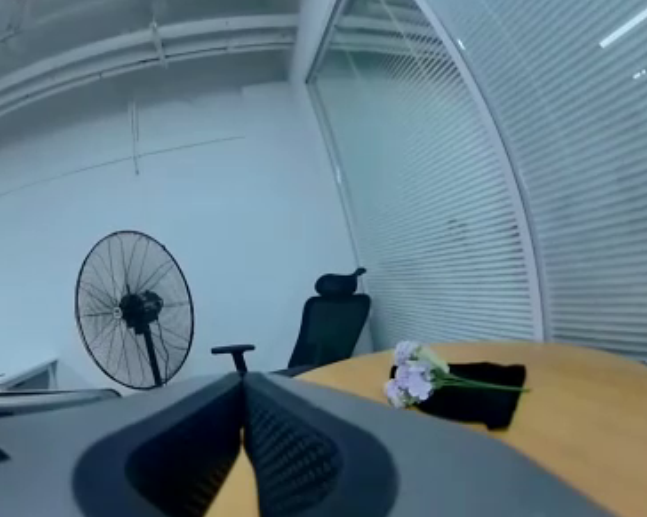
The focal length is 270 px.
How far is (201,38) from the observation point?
1384 millimetres

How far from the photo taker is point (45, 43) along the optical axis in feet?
3.401

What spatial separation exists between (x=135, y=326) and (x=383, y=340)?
1399mm

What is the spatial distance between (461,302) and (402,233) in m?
0.429

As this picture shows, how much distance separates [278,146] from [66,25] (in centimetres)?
221.4

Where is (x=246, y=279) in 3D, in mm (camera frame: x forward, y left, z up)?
(1745, 514, -150)

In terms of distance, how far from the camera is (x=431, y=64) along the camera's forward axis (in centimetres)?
86.1

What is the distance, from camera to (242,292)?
68.16 inches

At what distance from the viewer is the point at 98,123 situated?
1445mm

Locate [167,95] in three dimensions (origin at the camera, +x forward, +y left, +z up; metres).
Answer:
(1.667, 1.190, 1.340)

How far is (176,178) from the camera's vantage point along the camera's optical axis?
64.71 inches

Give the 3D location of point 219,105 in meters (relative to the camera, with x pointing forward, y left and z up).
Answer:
(1.809, 0.776, 1.230)

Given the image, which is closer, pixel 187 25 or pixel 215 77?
pixel 187 25

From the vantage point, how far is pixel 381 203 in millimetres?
1430

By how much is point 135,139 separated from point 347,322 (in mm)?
1942

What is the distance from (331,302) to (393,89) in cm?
110.7

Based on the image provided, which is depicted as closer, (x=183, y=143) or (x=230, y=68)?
(x=183, y=143)

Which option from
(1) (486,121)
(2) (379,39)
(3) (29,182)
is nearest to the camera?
(1) (486,121)

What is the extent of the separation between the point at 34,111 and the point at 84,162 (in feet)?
2.831

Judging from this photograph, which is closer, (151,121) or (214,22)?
(214,22)

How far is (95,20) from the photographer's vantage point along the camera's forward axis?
1.194 m

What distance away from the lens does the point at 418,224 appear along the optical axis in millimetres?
1198

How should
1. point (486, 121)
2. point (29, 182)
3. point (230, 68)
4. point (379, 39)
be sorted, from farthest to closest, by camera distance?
point (230, 68), point (29, 182), point (379, 39), point (486, 121)
